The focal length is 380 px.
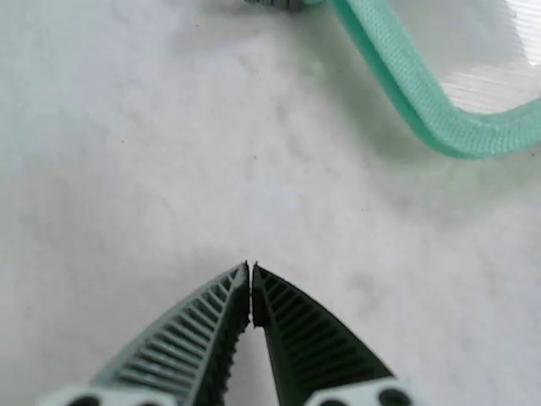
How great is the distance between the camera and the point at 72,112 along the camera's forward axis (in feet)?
0.633

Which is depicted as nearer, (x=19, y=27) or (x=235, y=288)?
(x=235, y=288)

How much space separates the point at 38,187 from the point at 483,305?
215mm

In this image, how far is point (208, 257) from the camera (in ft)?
0.578

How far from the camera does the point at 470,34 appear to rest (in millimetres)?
181

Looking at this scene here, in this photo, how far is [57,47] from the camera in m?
0.198

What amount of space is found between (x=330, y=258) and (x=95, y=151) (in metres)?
0.125

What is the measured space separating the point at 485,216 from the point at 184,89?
0.152 m

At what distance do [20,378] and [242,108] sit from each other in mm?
164

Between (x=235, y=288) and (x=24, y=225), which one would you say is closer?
(x=235, y=288)

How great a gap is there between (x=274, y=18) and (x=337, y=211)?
0.324ft

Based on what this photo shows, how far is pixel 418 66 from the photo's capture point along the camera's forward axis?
0.156 metres

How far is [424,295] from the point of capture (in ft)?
0.552

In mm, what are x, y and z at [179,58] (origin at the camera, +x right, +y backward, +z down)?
(-45, -189, -72)

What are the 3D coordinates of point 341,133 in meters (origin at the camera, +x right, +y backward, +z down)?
(0.033, -0.181, -0.034)

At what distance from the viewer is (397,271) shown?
171 millimetres

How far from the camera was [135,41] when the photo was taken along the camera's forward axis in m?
0.194

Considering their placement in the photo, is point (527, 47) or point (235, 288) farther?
point (527, 47)

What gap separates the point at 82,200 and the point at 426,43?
182 millimetres

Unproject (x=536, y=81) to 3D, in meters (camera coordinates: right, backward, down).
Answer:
(0.121, -0.174, -0.056)

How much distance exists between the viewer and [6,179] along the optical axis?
0.192 metres
